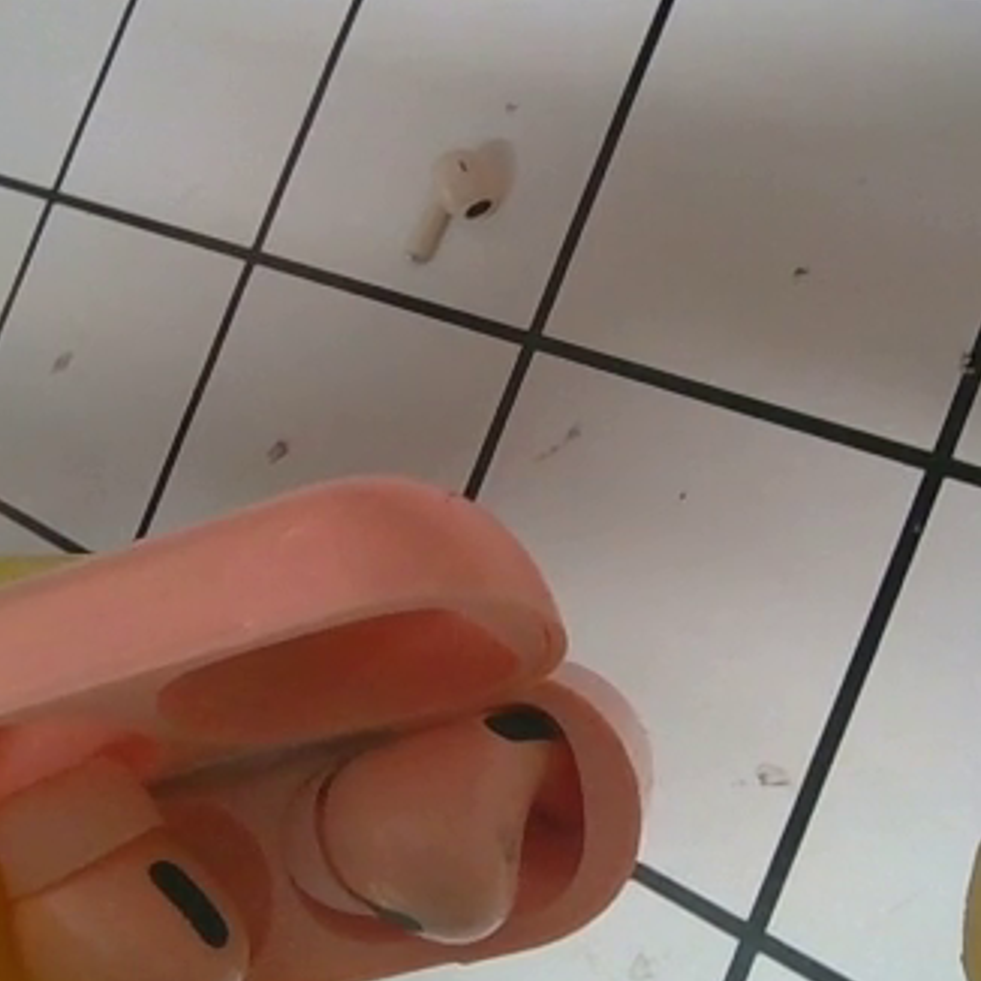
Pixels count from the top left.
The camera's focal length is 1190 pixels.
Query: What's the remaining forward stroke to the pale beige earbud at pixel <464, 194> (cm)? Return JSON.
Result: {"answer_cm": 23.2}
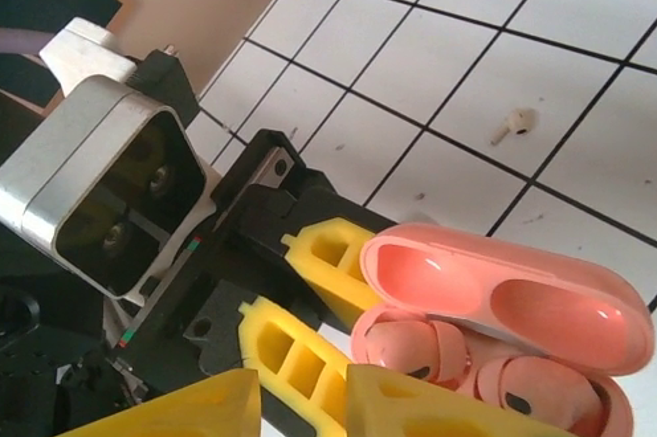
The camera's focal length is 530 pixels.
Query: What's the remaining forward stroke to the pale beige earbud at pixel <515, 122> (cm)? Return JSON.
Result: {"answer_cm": 28.5}
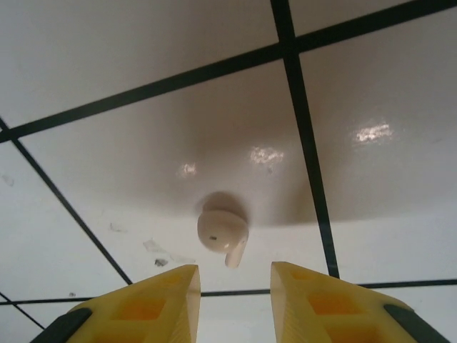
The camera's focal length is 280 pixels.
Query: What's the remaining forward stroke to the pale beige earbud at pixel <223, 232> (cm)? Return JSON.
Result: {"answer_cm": 1.2}
